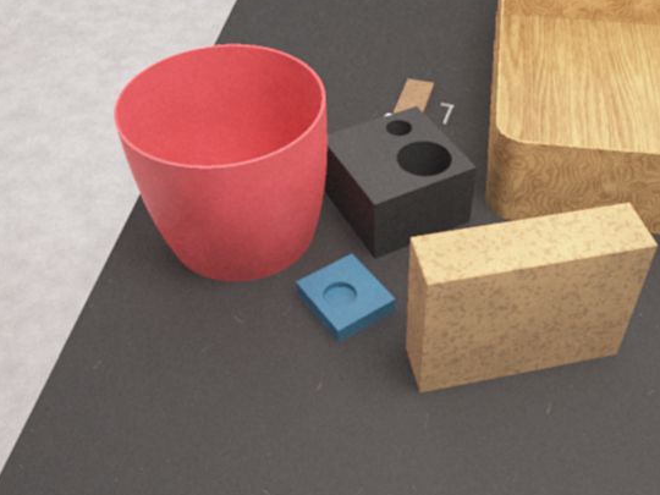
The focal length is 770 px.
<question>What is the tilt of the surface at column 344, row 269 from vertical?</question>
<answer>90 deg</answer>
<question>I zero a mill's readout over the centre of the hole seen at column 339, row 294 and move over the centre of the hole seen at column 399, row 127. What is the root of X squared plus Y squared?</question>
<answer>173 mm</answer>
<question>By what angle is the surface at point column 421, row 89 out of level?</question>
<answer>0 deg</answer>
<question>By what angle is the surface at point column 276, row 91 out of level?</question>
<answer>87 deg</answer>
